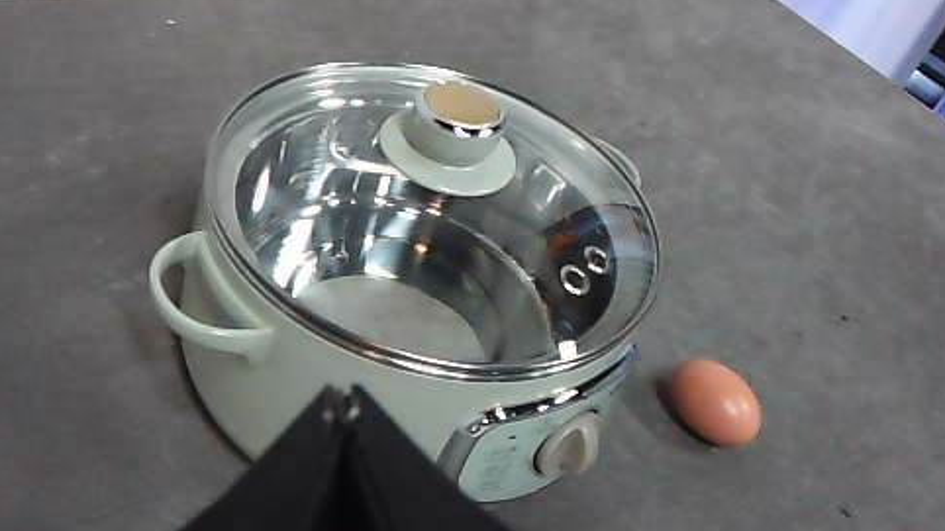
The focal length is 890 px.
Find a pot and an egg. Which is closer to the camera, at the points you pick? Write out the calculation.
Pot: at (289, 355), depth ≈ 39.2 cm
Egg: at (714, 400), depth ≈ 53.7 cm
Depths: 39.2 < 53.7
Closer to the camera: pot
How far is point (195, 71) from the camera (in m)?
0.745
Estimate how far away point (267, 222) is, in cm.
50.3
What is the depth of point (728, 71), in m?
0.926
